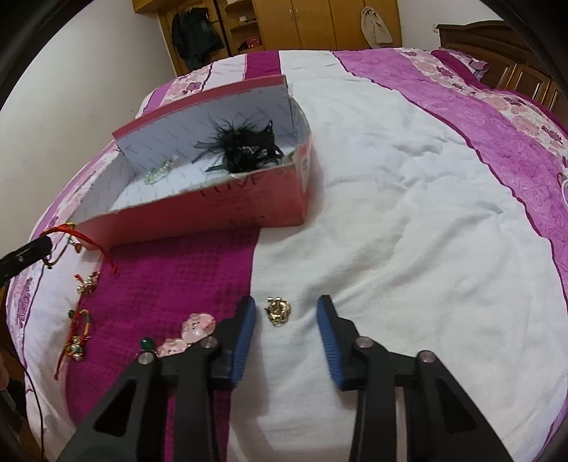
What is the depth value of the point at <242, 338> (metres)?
0.087 metres
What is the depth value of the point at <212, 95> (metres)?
0.204 metres
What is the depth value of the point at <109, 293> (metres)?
0.142 metres
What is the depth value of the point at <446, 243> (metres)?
0.117 metres
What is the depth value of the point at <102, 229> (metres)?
0.155 metres
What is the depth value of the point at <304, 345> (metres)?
0.101 metres
